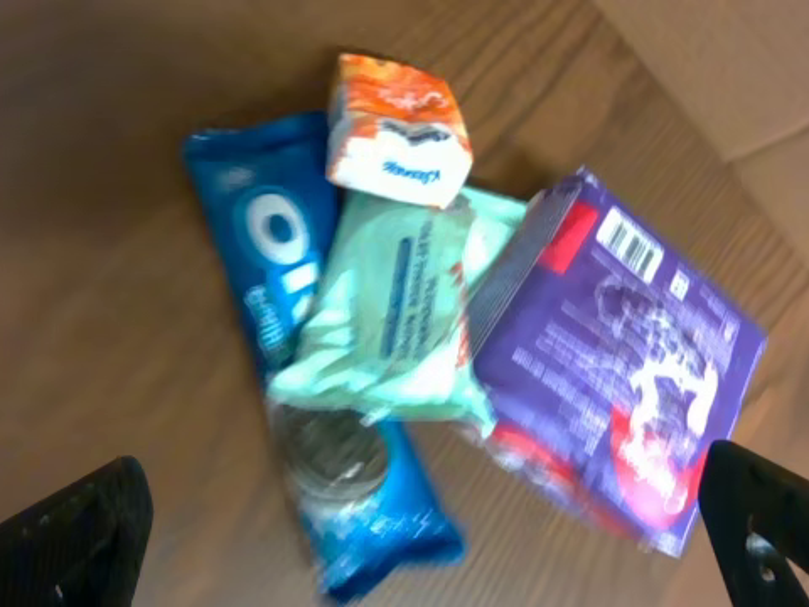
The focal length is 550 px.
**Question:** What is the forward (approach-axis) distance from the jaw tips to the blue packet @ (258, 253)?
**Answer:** ~134 mm

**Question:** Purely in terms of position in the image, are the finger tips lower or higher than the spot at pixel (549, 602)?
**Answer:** higher

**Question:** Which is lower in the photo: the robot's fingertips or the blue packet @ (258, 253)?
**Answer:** the robot's fingertips

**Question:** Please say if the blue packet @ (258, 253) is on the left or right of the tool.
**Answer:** left

